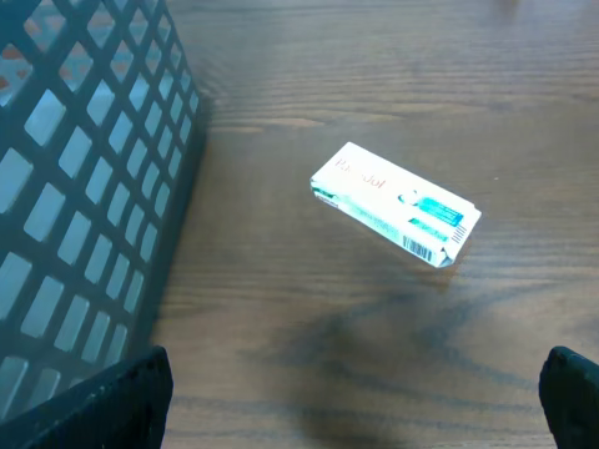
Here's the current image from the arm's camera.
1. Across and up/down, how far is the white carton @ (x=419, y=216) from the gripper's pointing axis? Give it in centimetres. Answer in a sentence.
Aligning the claw with the white carton @ (x=419, y=216) in the end effector's frame takes 4.7 cm right and 5.4 cm down.
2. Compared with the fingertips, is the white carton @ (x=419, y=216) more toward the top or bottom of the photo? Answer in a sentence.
The white carton @ (x=419, y=216) is closer to the top edge than the fingertips.
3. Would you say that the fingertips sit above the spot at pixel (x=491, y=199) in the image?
No.
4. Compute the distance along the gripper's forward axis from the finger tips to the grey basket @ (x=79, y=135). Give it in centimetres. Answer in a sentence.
The approach depth from the fingertips to the grey basket @ (x=79, y=135) is about 13.2 cm.
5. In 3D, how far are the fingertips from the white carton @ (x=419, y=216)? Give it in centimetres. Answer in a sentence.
The Euclidean distance from the gripper fingertips to the white carton @ (x=419, y=216) is 21.5 cm.
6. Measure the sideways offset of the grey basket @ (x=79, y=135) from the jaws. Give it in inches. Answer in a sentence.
The lateral move that lines the hand up with the grey basket @ (x=79, y=135) is 5.5 in left.
